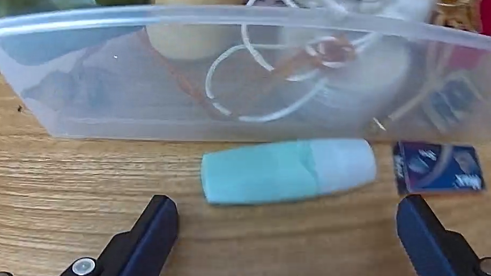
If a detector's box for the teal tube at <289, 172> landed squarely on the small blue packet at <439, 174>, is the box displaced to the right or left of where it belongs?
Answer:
Right.
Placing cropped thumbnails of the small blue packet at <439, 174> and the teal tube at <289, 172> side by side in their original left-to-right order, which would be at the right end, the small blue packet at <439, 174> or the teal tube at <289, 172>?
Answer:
The small blue packet.
